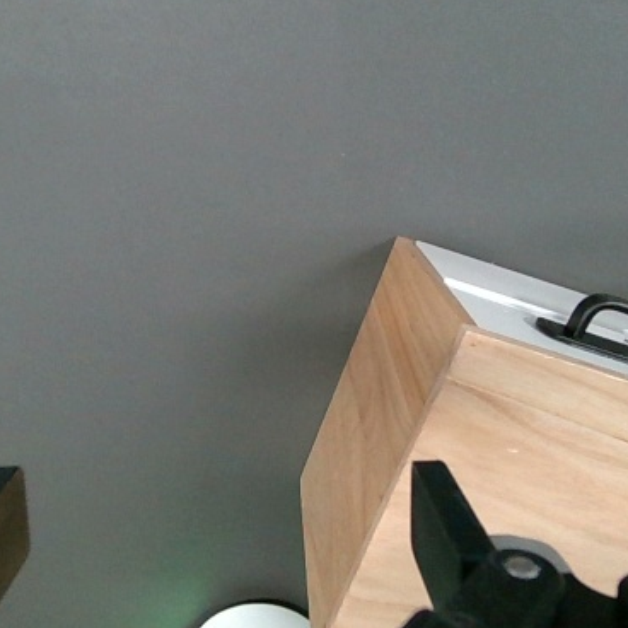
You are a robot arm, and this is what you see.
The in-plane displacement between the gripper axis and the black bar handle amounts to 21.7 cm right and 1.0 cm up.
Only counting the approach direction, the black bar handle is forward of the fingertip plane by 25.0 cm.
